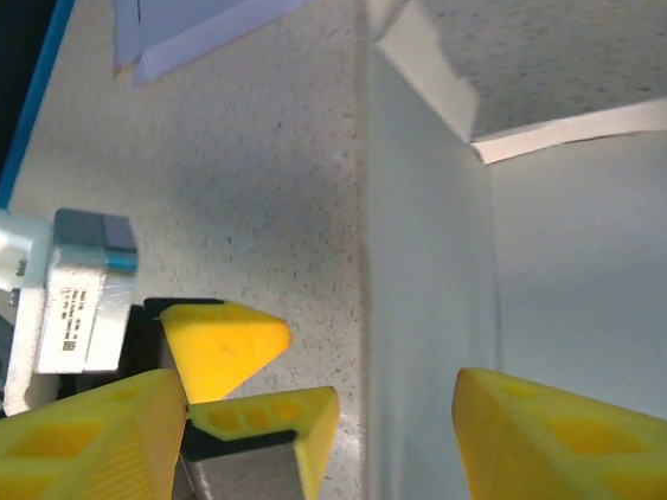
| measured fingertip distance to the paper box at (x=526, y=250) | 8.7 in |
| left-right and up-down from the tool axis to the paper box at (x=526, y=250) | 4.9 in right, 2.6 in down |
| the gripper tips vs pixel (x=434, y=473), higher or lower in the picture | higher |
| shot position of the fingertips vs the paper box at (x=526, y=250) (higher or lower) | lower |
